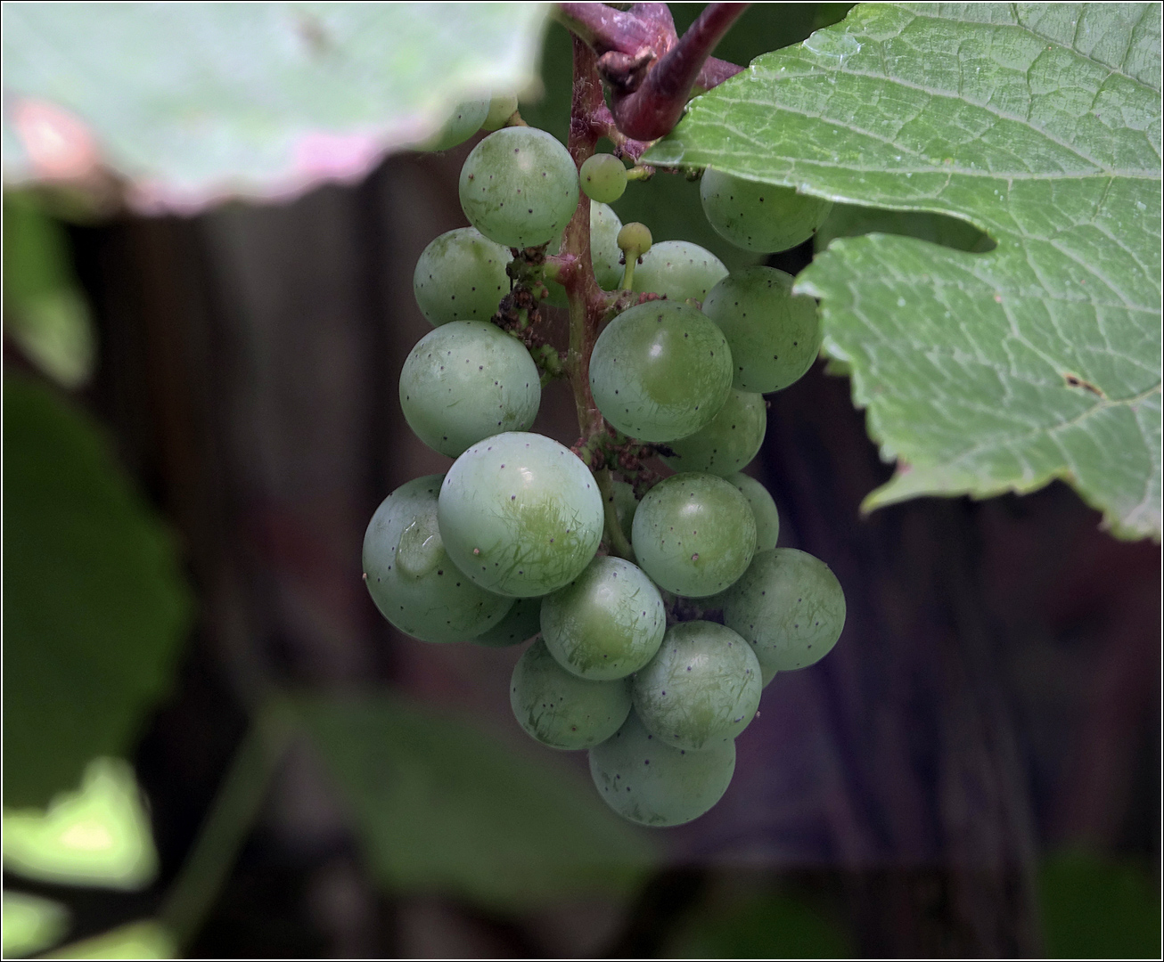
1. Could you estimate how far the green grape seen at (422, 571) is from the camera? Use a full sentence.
The camera's distance to the green grape seen at (422, 571) comes out to 5.1 in.
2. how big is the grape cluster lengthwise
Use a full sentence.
The span of the grape cluster along its longest direction is 2.4 in.
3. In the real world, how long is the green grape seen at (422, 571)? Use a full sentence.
The true length of the green grape seen at (422, 571), not its pixel size, is 0.6 in.
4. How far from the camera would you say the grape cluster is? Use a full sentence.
The grape cluster lies at roughly 4.8 in from the camera.
